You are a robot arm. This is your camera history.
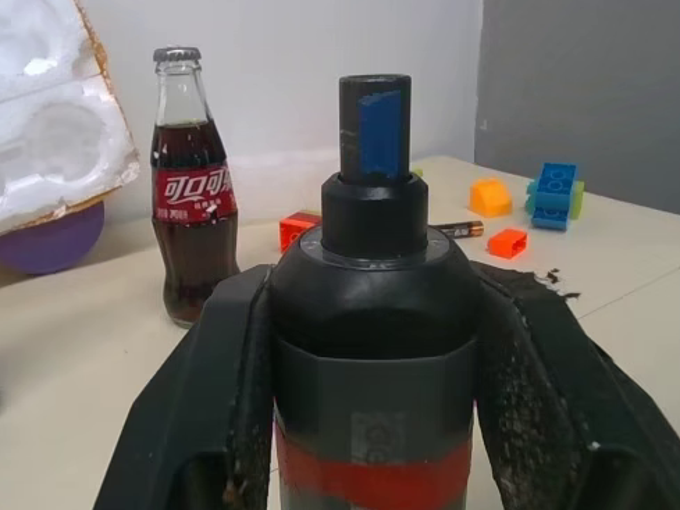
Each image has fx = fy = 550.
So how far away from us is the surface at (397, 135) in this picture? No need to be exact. 8 centimetres
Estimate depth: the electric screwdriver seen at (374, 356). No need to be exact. 8 centimetres
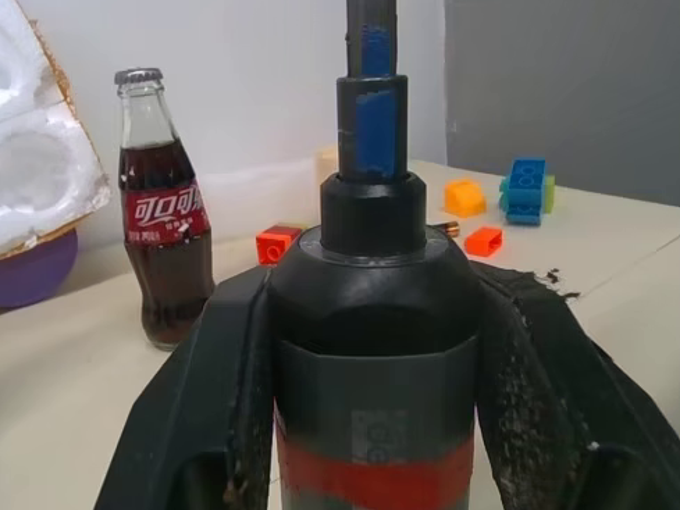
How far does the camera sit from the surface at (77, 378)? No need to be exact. 34 centimetres
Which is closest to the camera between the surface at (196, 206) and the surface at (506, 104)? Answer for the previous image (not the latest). the surface at (196, 206)
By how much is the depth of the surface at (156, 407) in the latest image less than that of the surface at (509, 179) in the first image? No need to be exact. 62 centimetres
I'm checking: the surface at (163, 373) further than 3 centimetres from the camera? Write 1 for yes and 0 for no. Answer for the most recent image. 1
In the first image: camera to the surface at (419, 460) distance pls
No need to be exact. 9 centimetres
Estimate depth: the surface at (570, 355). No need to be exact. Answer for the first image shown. 7 centimetres
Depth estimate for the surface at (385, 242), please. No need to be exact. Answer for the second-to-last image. 8 centimetres
